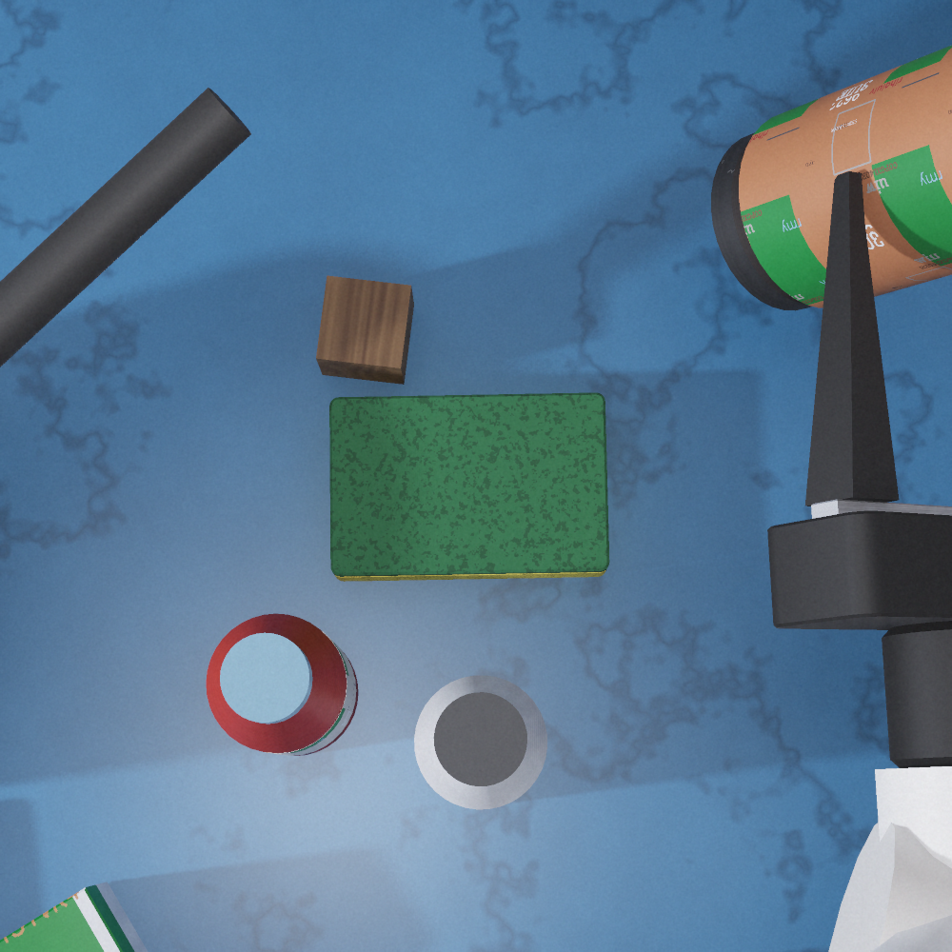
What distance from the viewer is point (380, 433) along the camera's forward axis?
0.809 m

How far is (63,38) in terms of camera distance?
2.822 feet

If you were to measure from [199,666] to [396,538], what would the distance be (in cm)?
9.5

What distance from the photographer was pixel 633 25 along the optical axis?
0.860m

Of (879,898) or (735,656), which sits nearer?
(879,898)

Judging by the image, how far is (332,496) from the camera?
2.644 ft

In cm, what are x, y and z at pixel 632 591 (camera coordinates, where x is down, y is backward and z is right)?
(4.5, -82.6, 6.1)

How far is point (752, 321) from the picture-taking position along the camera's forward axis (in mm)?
842

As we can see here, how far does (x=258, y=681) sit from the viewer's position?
70.4cm

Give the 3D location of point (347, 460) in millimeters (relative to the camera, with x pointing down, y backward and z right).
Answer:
(-6, -808, -49)

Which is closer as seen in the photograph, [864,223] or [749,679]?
[864,223]

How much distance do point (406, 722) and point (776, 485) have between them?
0.173 m

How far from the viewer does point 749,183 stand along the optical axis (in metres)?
0.748

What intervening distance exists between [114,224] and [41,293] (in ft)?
0.117

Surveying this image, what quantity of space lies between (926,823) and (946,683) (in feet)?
0.148

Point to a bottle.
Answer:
[481, 742]

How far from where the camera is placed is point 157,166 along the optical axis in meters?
0.728

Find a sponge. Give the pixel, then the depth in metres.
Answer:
(468,486), 0.806 metres

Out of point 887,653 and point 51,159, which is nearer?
point 887,653
